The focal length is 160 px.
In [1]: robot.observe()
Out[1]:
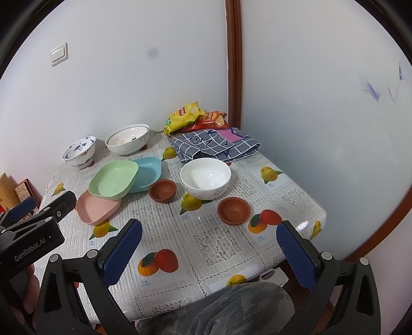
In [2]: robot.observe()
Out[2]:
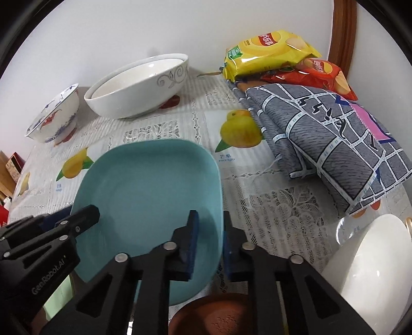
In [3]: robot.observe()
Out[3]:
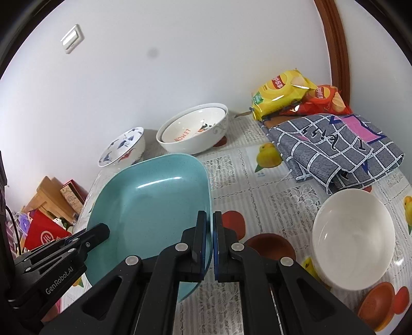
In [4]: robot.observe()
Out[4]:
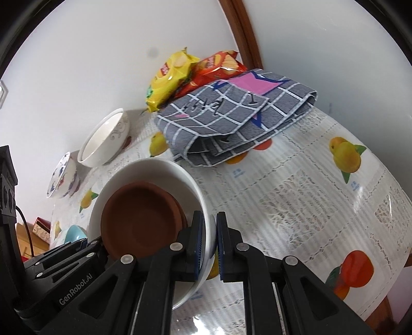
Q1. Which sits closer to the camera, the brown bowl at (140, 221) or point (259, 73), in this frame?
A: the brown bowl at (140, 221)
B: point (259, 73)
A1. A: the brown bowl at (140, 221)

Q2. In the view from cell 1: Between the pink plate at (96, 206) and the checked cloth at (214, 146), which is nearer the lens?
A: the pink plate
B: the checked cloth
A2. A: the pink plate

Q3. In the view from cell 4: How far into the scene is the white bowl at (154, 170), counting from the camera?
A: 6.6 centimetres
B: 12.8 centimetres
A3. B: 12.8 centimetres

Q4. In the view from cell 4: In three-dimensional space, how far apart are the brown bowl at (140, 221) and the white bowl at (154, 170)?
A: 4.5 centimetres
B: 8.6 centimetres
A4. A: 4.5 centimetres

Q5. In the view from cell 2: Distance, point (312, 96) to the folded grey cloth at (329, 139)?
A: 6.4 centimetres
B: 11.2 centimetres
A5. B: 11.2 centimetres

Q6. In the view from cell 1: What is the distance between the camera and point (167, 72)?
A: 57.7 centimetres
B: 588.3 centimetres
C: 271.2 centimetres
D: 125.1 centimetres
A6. A: 57.7 centimetres

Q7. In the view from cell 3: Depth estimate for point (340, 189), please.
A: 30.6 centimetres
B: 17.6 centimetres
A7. B: 17.6 centimetres

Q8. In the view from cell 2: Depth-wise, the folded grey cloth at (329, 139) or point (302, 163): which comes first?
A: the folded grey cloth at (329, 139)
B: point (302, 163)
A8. A: the folded grey cloth at (329, 139)

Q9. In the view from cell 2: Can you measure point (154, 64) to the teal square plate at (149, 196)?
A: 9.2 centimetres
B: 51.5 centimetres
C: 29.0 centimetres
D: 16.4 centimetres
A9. C: 29.0 centimetres

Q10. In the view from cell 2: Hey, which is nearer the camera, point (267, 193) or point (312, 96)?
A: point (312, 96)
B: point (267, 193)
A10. B: point (267, 193)

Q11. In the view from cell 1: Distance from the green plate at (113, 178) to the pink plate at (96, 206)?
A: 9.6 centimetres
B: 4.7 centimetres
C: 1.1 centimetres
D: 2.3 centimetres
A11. A: 9.6 centimetres

